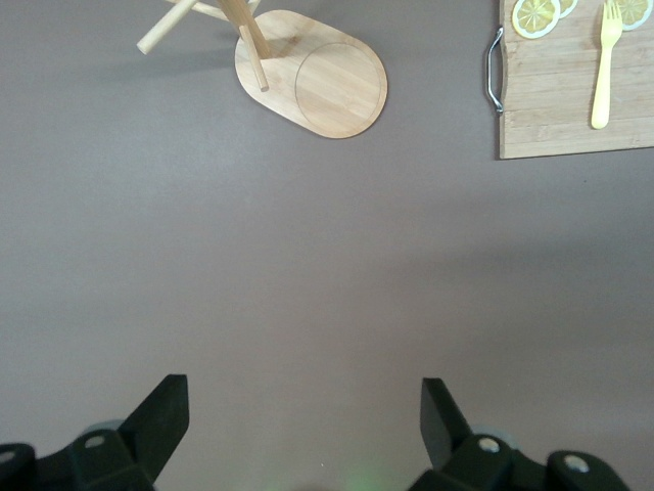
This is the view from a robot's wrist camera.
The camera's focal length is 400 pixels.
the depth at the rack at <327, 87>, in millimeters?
552 mm
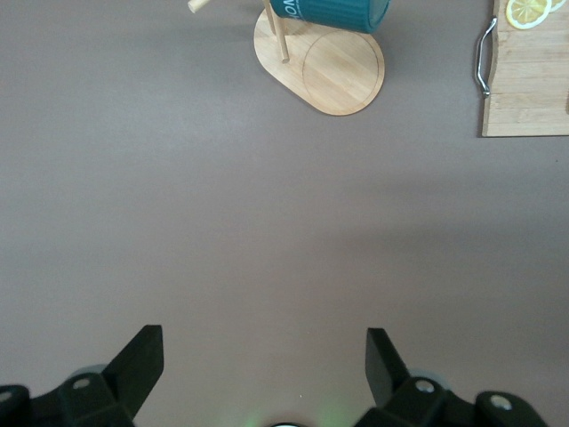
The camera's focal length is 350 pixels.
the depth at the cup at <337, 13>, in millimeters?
298 mm
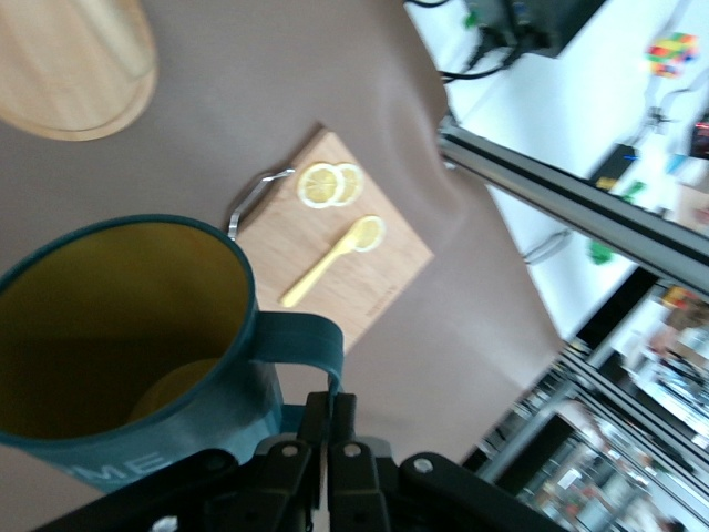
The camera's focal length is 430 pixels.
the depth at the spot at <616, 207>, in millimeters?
445 mm
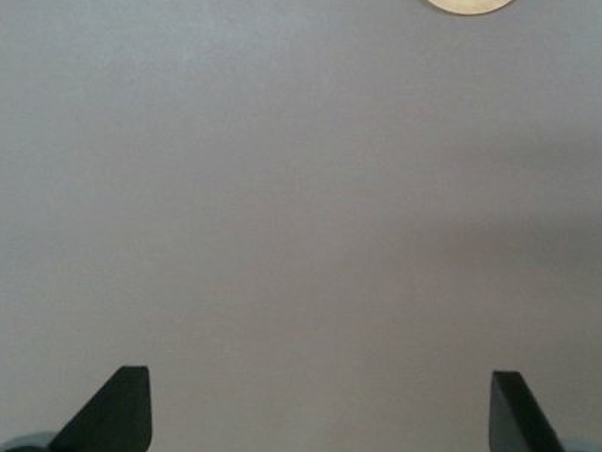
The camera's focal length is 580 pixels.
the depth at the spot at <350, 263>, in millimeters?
636 mm
